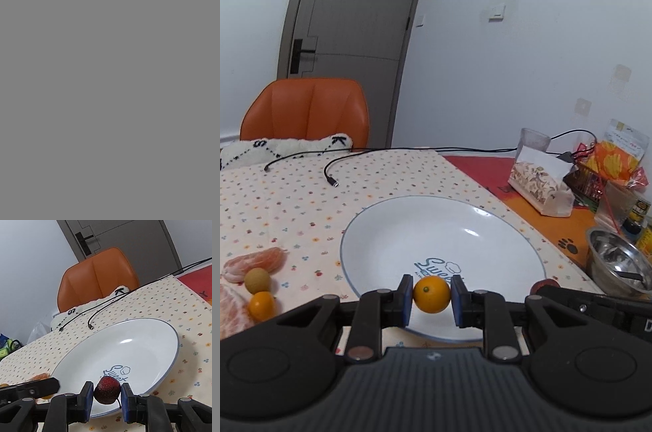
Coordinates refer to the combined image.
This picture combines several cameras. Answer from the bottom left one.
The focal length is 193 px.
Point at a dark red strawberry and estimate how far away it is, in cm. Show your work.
Pixel: (107, 389)
Edge pixels: (102, 404), (112, 376)
Size in the image = √((112 - 102)² + (404 - 376)²) = 30 px
Real size ≈ 2.1 cm
Depth = focal length · real size / size in the image = 193 · 2.1 / 30 = 13.5 cm
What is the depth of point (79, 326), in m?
0.57
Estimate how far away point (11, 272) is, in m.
1.66
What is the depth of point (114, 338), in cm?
34.8
